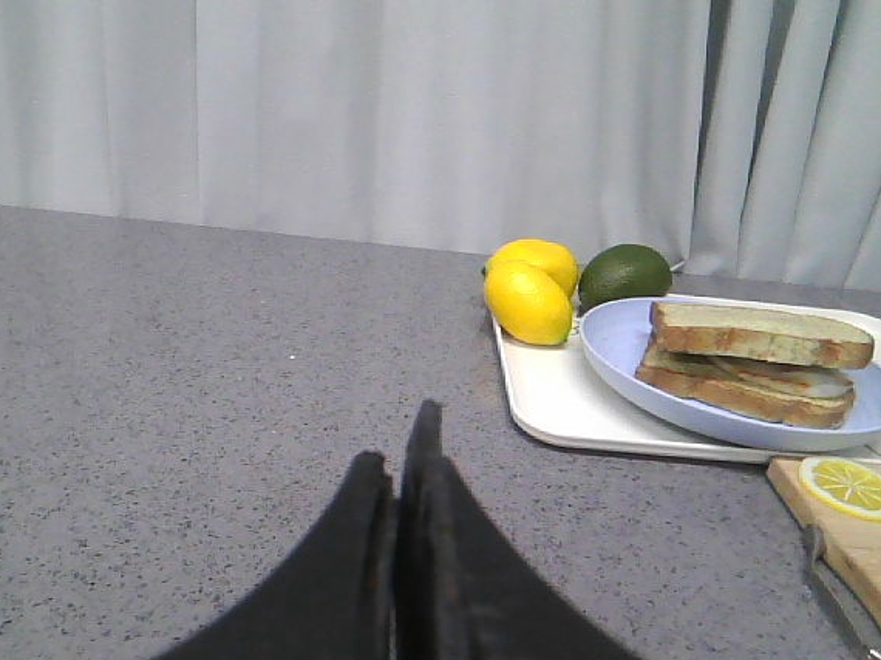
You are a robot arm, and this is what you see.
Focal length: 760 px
A point one quarter of the way from the whole lemon @ (530, 308) toward the sandwich @ (765, 364) lies on which side of the whole lemon @ (530, 308), left or right?
Answer:
Right
Between the sandwich @ (765, 364) and the whole lemon @ (530, 308), which would max() with key set to pixel x return, the sandwich @ (765, 364) or the whole lemon @ (530, 308)?
Answer:
The sandwich
